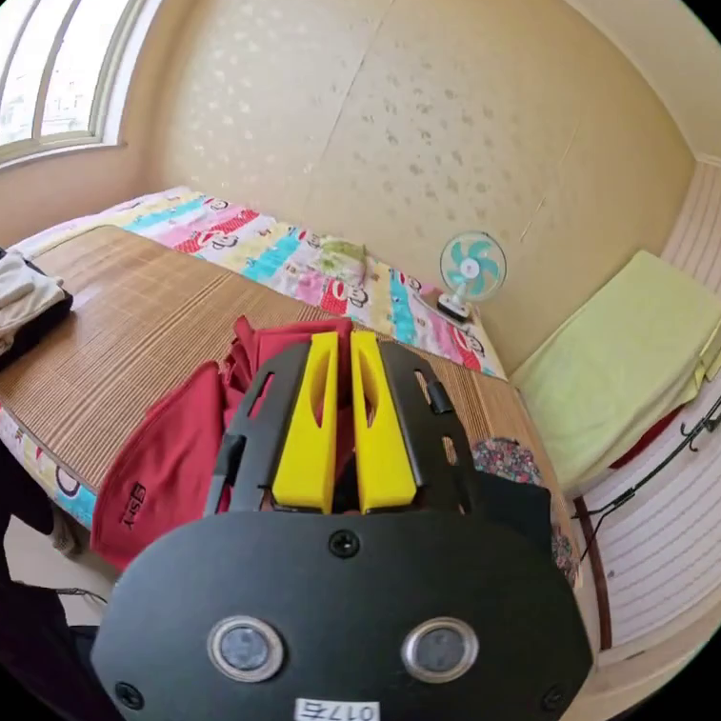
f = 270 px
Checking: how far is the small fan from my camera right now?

134.8 centimeters

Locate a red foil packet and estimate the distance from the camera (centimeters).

This image doesn't seem to have a red foil packet in it.

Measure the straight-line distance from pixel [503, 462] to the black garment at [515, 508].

28.2 centimeters

